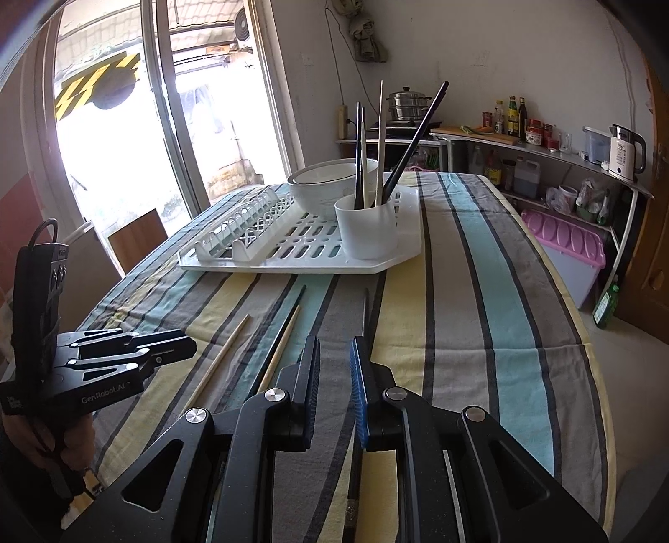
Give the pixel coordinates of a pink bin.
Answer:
(564, 247)

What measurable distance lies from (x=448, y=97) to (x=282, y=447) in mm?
1835

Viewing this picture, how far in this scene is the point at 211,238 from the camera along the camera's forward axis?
15.13 inches

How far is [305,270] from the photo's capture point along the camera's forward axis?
29.0 cm

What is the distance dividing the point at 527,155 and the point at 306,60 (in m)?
1.406

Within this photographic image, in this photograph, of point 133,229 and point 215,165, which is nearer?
point 133,229

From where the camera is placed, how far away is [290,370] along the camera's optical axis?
95 mm

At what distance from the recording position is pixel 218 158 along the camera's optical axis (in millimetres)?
2113

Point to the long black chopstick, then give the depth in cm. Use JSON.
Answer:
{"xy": [366, 309], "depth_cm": 24.3}

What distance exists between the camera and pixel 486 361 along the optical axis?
17.1cm

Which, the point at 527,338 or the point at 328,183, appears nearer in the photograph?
the point at 527,338

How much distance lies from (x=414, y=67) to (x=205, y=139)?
1904mm

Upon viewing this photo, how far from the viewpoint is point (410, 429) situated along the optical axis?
0.061 meters

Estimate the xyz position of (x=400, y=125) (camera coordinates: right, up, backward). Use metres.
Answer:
(0.379, 0.863, -1.208)

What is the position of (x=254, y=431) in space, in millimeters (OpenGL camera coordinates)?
(-22, -42, -60)

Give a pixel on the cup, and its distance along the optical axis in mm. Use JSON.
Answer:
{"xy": [366, 228], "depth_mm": 268}

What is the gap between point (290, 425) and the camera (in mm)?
70

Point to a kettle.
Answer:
(625,148)

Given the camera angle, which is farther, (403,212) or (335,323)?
(403,212)

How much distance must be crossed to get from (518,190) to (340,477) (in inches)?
63.10

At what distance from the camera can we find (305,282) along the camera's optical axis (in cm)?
29.4
